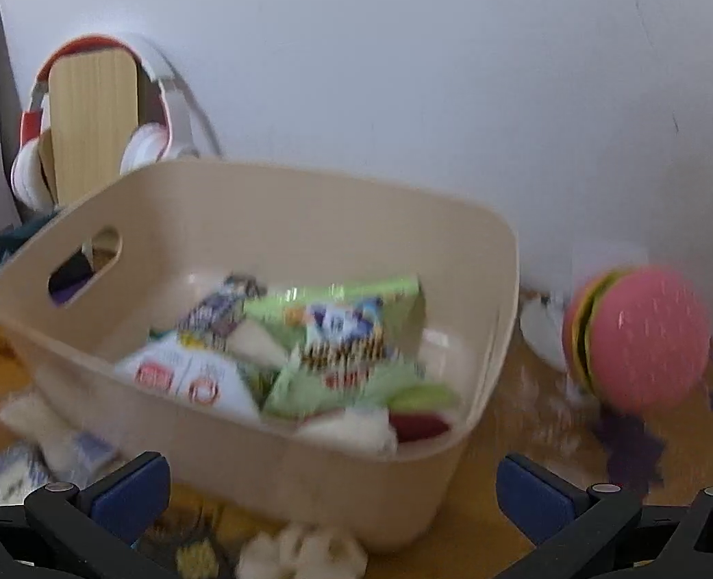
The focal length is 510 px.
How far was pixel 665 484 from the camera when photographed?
278 millimetres

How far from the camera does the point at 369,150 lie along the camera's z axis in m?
0.41

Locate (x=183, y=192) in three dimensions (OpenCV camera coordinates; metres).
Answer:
(-0.134, -0.078, 0.378)

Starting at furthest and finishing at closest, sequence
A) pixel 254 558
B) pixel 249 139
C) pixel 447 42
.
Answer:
pixel 249 139
pixel 447 42
pixel 254 558

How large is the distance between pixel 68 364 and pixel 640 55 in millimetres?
394

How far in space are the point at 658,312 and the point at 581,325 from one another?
0.05 metres

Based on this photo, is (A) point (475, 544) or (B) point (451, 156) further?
(B) point (451, 156)

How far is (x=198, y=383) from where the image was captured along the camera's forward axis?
25.8 centimetres

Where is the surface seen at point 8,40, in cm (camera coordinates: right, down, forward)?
(-39.4, -29.8, 43.1)

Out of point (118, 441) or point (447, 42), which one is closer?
point (118, 441)

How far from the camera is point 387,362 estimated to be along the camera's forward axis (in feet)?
0.95

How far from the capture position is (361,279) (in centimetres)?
37.4

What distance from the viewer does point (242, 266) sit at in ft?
1.32

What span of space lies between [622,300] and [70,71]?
1.698 feet

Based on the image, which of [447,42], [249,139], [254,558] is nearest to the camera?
[254,558]

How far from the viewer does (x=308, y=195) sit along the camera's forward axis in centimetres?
35.3

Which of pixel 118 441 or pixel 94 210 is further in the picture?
pixel 94 210

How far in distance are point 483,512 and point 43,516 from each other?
0.848 ft

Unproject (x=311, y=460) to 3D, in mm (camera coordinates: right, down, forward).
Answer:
(-18, 68, 193)

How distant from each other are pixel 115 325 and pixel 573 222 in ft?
1.21

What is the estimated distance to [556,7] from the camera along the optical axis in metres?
0.29

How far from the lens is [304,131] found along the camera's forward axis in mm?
413

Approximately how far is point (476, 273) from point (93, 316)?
0.28 metres
